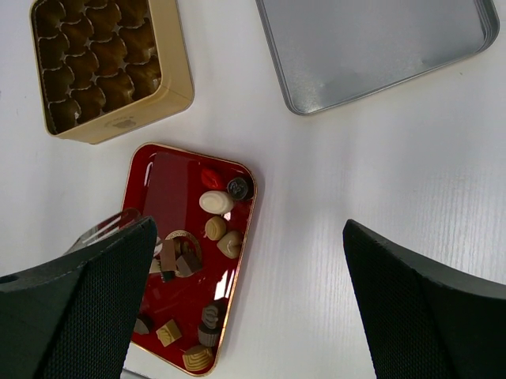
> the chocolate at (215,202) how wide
1.0 inches
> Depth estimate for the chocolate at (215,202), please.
13.2 inches
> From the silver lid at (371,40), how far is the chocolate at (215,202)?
8.8 inches
